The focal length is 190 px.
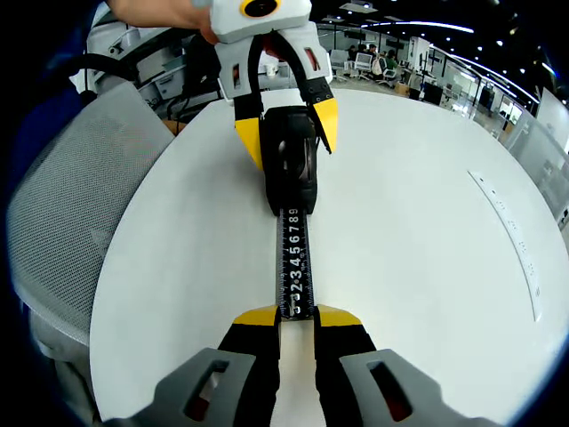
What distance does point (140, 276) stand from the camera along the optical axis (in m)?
0.142

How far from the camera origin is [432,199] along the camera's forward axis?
186 mm

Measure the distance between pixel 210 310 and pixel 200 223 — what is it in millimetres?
91

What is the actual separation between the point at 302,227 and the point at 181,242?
0.122 meters

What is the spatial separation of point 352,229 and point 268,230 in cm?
7.6

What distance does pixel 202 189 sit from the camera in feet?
0.699

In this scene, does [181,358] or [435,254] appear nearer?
[181,358]

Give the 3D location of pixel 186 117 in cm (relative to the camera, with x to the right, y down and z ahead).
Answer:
(-65.5, -62.3, 91.9)

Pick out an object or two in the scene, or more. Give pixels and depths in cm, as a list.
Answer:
- black case [291,159]: 14.1 cm

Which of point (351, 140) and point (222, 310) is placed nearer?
point (222, 310)

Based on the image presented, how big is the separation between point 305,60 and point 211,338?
23.6 centimetres

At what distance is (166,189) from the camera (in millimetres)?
222

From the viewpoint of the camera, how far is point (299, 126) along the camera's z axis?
13.4 cm

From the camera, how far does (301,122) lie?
13.4 centimetres

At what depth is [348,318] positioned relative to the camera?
8.7cm

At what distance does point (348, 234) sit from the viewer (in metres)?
0.164

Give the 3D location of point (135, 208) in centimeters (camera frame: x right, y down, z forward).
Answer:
(-22.6, -1.4, 20.5)

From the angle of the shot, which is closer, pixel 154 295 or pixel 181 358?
pixel 181 358
